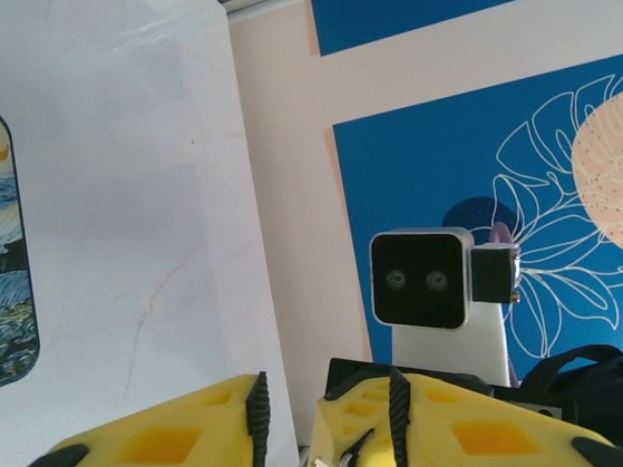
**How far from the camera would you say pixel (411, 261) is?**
18.7 cm

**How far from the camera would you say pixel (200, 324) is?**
47.3 cm

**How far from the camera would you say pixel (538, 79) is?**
60.4 cm

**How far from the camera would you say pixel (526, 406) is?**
16.7 cm

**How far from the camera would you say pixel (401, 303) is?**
19.0 cm

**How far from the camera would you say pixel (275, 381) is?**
62.6 cm

